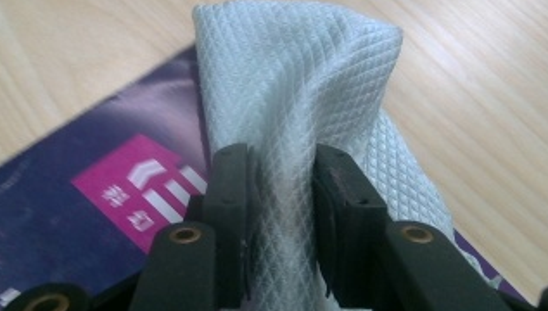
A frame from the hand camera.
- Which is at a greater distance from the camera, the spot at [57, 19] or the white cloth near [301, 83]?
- the spot at [57, 19]
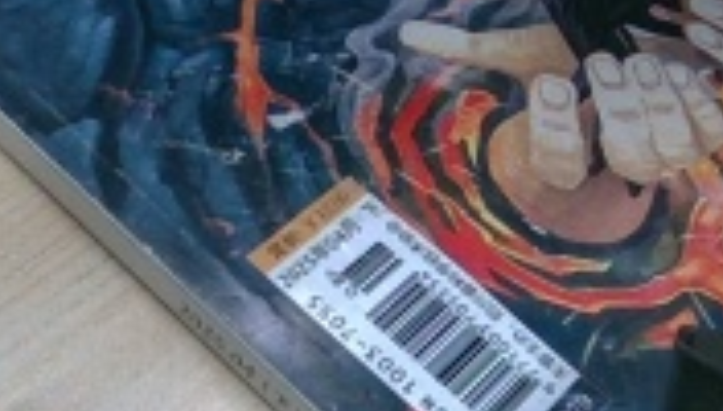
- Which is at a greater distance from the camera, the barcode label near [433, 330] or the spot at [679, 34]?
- the spot at [679, 34]
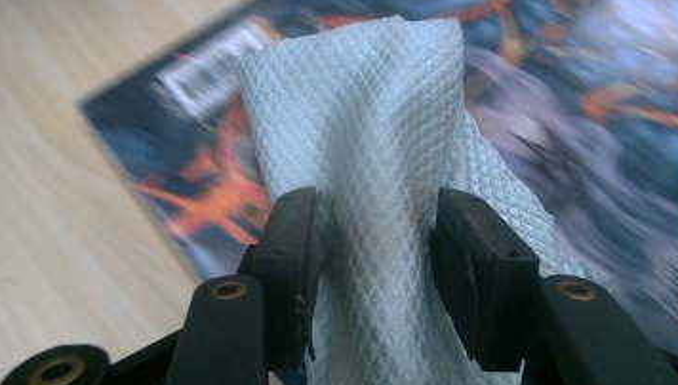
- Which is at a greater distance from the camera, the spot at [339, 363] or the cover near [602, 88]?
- the cover near [602, 88]
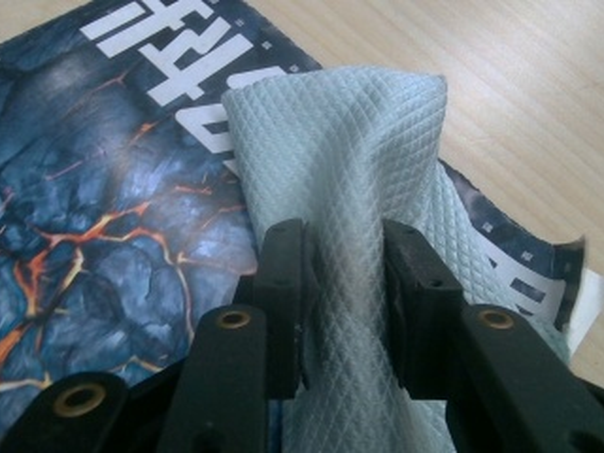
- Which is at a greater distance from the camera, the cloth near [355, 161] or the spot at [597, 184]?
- the spot at [597, 184]
